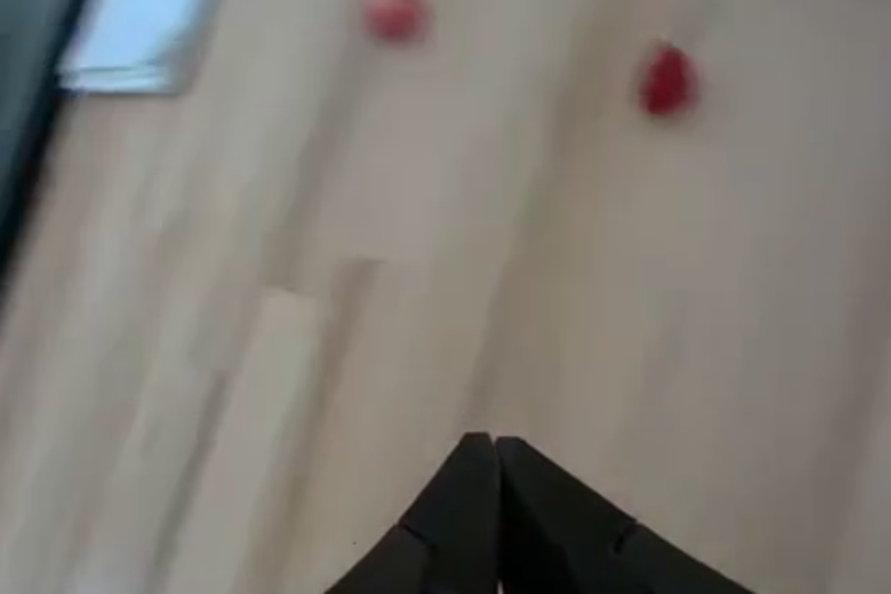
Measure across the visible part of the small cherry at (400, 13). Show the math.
Real size ≈ 3.3 cm
Edges: (367, 25), (426, 5)
Size in the image = √((426 - 367)² + (25 - 5)²) = 62 px
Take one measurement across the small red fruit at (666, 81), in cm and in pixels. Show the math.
Real size ≈ 2.2 cm
Edges: (645, 71), (695, 96)
Size in the image = √((695 - 645)² + (96 - 71)²) = 56 px
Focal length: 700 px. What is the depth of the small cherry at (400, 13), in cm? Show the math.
Distance = focal length × real size / size in the image = 700 × 3.3 / 62 = 37.3 cm
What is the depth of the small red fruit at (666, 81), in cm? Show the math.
Distance = focal length × real size / size in the image = 700 × 2.2 / 56 = 27.5 cm
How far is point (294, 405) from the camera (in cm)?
34.2
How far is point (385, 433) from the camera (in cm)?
31.4
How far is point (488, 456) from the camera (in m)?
0.10
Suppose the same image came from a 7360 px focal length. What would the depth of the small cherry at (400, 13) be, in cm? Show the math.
Distance = focal length × real size / size in the image = 7360 × 3.3 / 62 = 391.7 cm
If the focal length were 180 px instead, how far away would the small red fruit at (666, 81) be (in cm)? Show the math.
Distance = focal length × real size / size in the image = 180 × 2.2 / 56 = 7.1 cm
